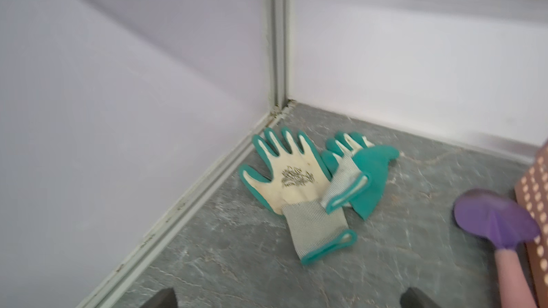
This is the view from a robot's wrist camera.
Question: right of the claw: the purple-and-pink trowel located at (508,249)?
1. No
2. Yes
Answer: 2

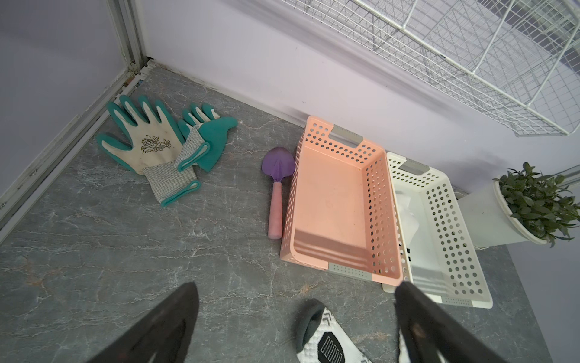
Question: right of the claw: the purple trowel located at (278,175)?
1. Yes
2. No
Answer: 2

